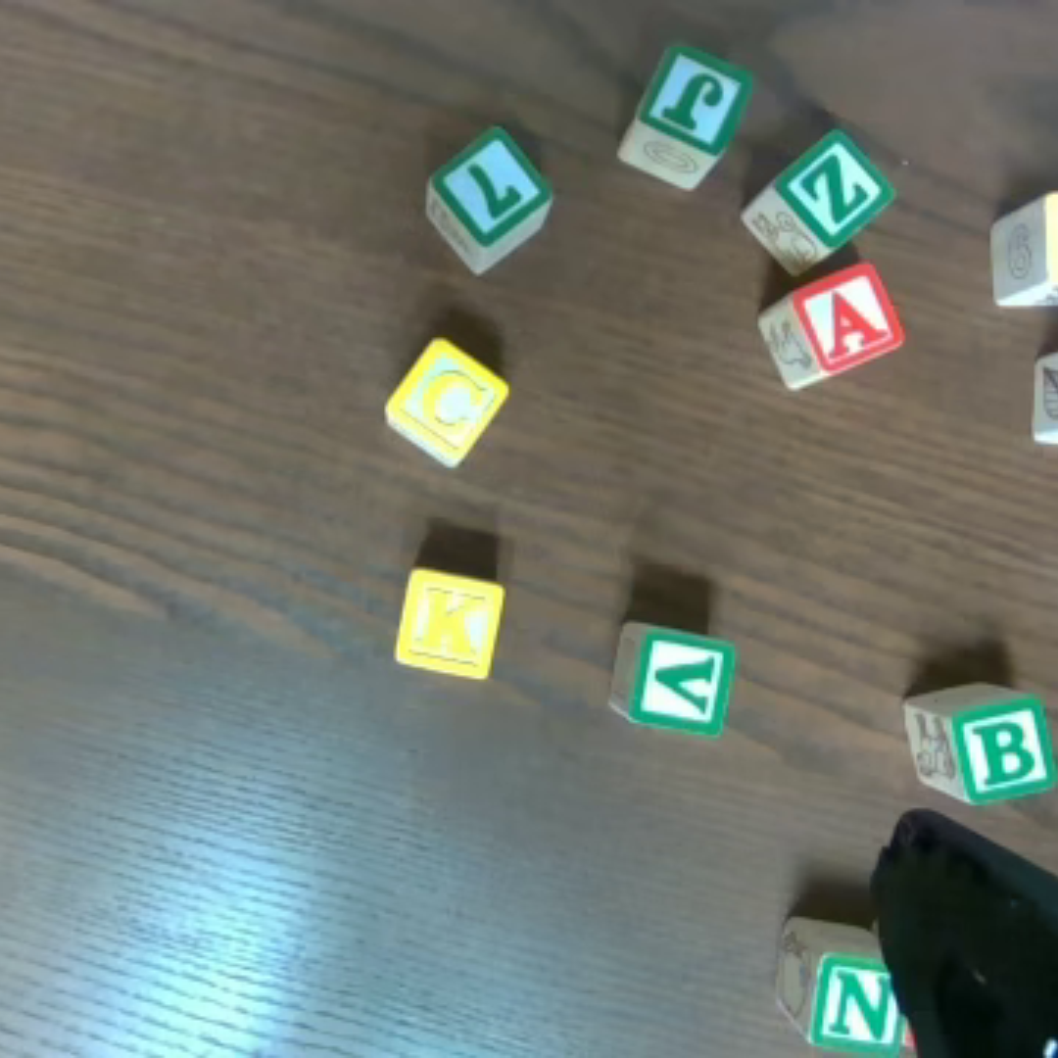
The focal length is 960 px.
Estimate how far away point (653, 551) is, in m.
0.33
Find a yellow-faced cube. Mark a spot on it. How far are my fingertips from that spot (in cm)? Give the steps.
Where the fingertips would meet: pixel (397, 868), depth: about 9.5 cm
Yellow-faced cube: pixel (448, 398), depth: about 30.4 cm
Ahead = object depth - fingertip depth = 30.4 - 9.5 = 20.9 cm
Right of the fingertips: about 1.4 cm
Down from the fingertips: about -7.6 cm
Distance = sqrt(ahead^2 + right^2 + down^2) = sqrt(20.9^2 + 1.4^2 + (-7.6)^2) = 22.3 cm
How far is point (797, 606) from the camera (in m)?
0.33
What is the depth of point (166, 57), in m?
0.34
